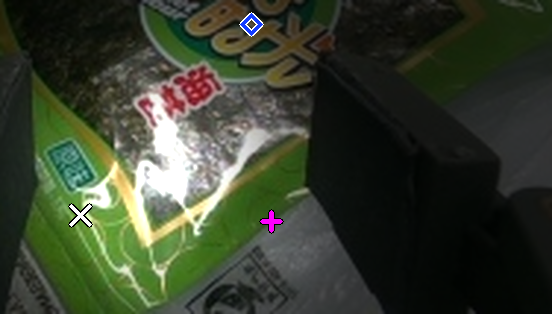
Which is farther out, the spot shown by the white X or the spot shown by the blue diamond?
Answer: The spot shown by the blue diamond
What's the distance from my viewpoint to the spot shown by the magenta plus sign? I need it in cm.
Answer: Approximately 13.9 centimeters
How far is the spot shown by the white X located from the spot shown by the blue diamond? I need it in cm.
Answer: Approximately 6.3 centimeters
